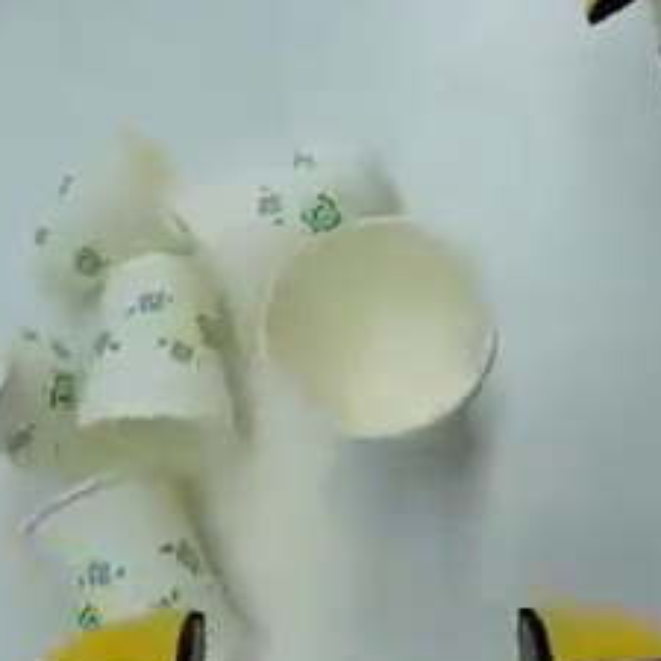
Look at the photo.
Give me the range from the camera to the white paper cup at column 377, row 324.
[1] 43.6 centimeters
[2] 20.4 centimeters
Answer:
2
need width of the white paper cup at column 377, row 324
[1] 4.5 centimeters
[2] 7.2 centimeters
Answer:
2
